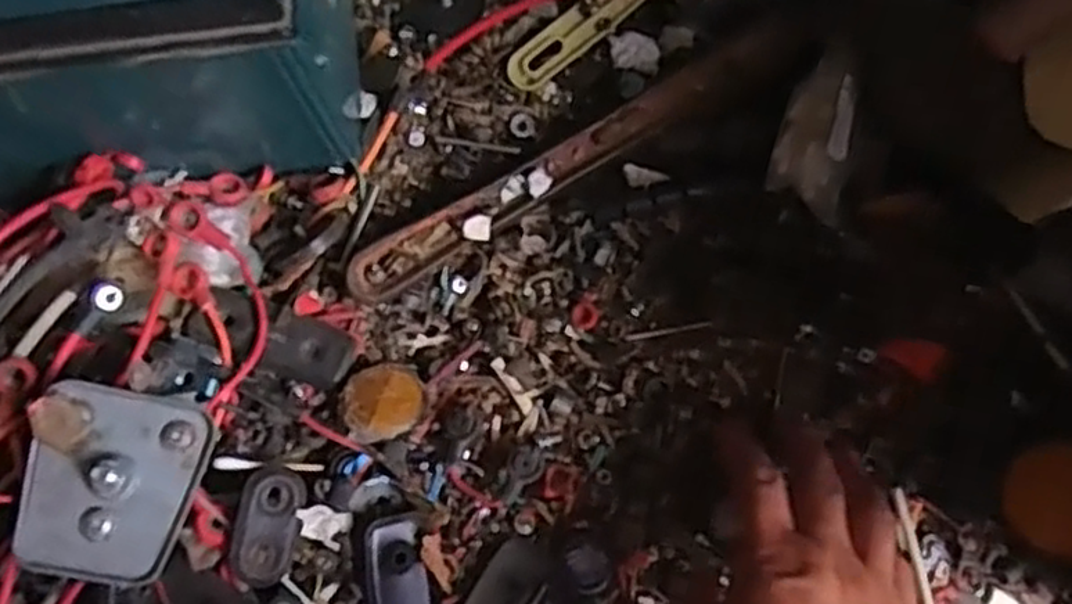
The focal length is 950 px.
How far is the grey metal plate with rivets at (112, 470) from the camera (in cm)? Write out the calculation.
Opposite edges: (126, 389), (94, 583)
Actual span ≈ 8.4 cm
Span in pixels = √((126 - 94)² + (583 - 389)²) = 197 px
Depth = focal length × actual span / span in pixels = 950 × 8.4 / 197 = 40.5 cm
